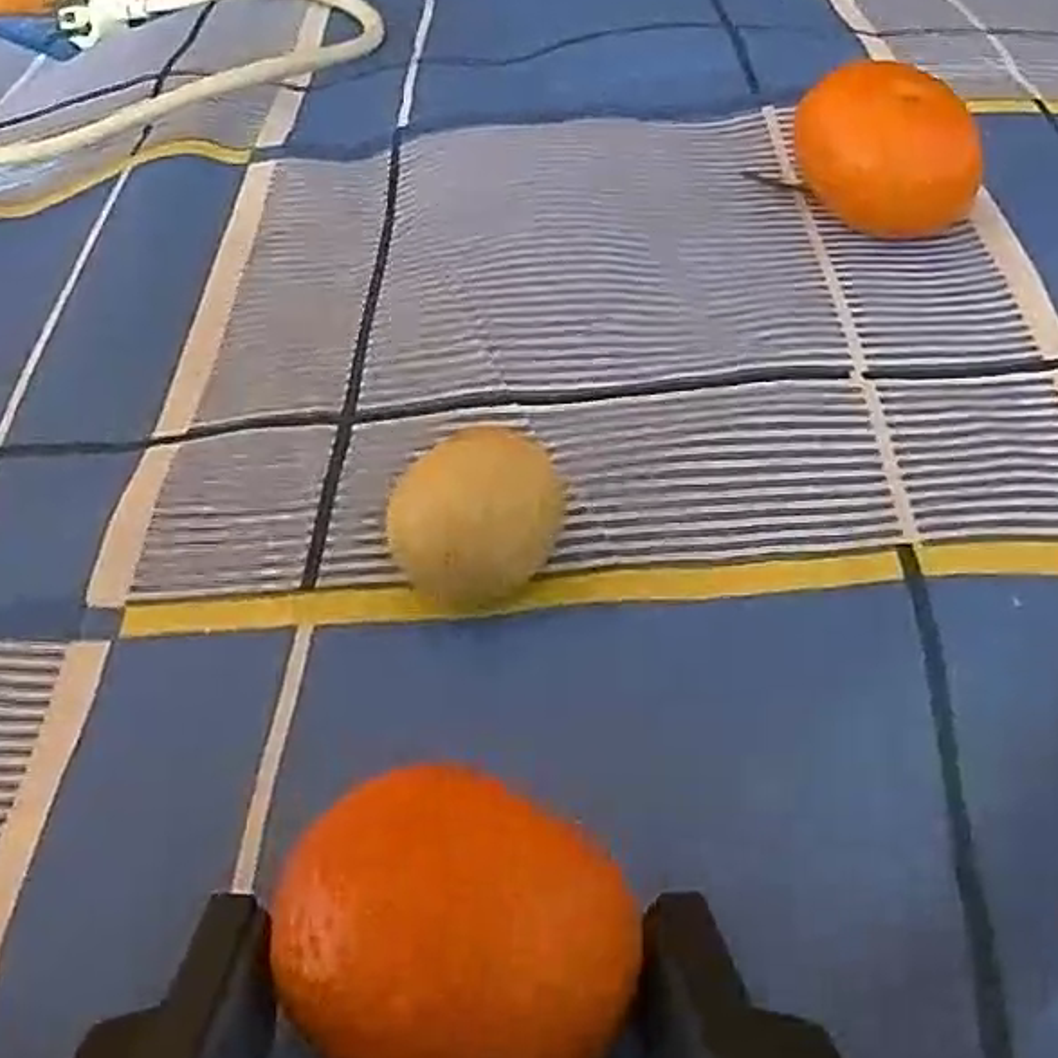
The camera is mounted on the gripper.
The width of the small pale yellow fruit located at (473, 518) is 2.7 cm.
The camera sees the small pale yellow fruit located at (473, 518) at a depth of 15.9 cm.
